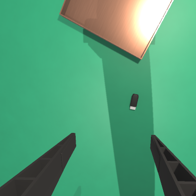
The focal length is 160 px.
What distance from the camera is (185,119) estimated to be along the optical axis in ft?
1.351

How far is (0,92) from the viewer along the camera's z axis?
49.2cm

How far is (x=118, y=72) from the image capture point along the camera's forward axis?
0.420m

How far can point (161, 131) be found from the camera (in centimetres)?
43.1

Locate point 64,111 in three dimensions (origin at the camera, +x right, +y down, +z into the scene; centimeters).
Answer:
(-9.1, 4.1, 47.0)

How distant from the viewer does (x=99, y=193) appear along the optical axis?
0.509 meters

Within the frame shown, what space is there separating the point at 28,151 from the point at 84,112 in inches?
8.69

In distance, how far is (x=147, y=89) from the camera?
1.362 feet

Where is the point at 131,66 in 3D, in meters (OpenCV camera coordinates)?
(0.090, -0.082, 0.411)

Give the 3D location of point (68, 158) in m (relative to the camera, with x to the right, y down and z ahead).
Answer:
(-0.023, 0.049, 0.132)

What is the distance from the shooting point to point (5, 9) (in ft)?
1.445

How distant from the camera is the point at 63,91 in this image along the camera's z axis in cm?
45.8

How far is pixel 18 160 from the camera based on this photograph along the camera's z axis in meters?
0.531
